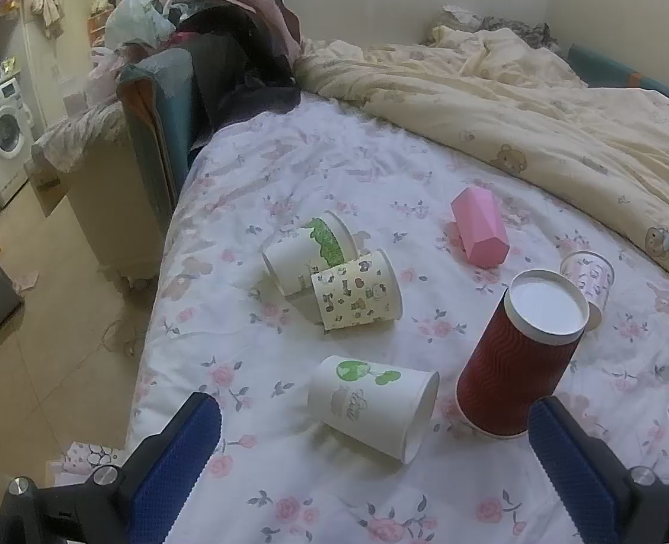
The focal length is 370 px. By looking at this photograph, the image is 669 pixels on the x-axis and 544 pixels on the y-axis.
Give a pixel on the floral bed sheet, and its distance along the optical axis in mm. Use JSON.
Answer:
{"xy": [371, 534], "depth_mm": 203}

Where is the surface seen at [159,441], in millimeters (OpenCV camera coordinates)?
(-47, 43, 81)

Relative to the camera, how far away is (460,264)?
16.66 inches

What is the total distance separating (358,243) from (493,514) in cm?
33.5

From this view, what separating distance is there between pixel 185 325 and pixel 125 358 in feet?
2.47

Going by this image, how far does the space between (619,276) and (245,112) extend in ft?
2.69

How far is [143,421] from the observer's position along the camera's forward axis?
0.26 metres

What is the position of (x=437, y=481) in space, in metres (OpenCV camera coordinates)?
(0.074, 0.158, 0.235)

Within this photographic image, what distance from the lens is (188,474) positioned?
8.4 centimetres

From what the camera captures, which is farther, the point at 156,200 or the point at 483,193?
the point at 156,200

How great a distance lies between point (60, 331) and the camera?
3.159 feet

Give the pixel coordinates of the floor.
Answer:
[44,283]

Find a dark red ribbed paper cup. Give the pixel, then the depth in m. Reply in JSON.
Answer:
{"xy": [519, 358], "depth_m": 0.210}

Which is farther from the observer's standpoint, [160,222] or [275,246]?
[160,222]

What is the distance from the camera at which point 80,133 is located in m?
0.63

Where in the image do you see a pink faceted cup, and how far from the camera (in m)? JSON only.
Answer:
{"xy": [481, 233], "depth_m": 0.404}

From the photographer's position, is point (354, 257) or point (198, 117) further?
point (198, 117)

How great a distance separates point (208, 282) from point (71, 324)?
981 millimetres

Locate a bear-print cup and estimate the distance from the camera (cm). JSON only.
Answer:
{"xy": [356, 292], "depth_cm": 31.7}

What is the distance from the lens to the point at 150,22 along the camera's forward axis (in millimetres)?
842

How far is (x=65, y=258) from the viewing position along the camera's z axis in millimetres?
1230

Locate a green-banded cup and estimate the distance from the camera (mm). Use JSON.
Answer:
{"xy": [306, 256], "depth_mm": 356}

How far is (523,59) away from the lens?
989 millimetres
